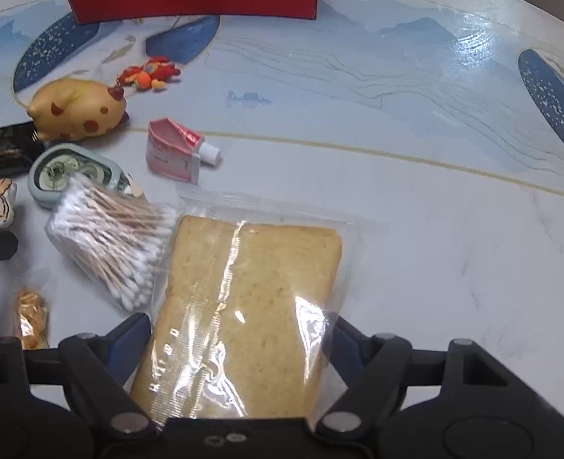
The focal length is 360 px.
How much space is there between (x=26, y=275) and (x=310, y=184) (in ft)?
0.670

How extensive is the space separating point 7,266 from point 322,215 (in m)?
0.222

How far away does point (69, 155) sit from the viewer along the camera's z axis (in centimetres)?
22.8

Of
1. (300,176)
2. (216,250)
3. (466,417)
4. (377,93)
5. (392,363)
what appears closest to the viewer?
(466,417)

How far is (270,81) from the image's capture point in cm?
28.5

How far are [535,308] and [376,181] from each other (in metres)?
0.150

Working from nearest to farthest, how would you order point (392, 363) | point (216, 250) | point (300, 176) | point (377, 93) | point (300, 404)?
point (392, 363), point (300, 404), point (216, 250), point (300, 176), point (377, 93)

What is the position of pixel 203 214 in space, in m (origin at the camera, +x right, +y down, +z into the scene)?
(-0.034, -0.007, 0.152)

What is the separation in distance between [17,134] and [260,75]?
211 mm

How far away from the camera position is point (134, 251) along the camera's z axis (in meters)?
0.189

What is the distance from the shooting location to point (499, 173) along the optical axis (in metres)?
0.255

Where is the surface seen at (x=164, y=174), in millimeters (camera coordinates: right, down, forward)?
(-80, -38, 235)

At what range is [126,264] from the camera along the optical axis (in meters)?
0.186

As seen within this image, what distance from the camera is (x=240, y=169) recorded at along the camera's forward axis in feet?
0.795

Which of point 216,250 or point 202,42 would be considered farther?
point 202,42

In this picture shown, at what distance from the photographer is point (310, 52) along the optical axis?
30.6cm

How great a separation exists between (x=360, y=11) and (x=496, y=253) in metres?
0.296

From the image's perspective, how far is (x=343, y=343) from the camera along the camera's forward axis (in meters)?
0.119

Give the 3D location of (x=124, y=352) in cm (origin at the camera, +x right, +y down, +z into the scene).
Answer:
(-5.0, 4.1, 10.5)

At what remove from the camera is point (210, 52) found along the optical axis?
0.302 meters

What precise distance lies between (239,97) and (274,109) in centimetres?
3.1

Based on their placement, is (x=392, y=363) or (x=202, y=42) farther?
(x=202, y=42)

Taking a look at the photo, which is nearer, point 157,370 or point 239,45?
point 157,370
